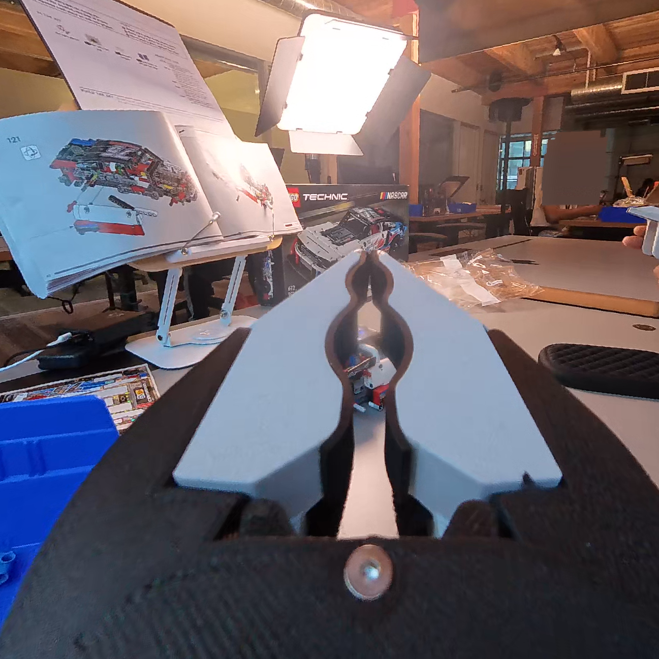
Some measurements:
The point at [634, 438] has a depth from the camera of 392 mm.
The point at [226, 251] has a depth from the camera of 651 mm.
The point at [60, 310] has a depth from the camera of 3586 mm.
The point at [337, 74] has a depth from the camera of 782 mm.
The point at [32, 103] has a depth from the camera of 3468 mm.
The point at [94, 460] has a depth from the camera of 318 mm.
